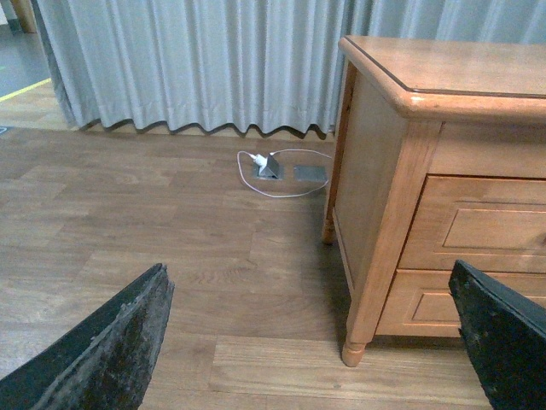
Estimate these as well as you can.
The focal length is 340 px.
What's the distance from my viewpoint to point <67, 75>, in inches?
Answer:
The camera is 53.3 inches from point <67, 75>.
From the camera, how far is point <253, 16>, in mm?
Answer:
Around 1198 millimetres.
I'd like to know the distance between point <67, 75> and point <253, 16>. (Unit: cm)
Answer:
The distance is about 78.5 centimetres.
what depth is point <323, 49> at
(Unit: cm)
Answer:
That's 125.4 centimetres.
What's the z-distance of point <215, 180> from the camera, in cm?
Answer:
It's 124.2 centimetres away.
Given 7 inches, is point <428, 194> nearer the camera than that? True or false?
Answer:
false
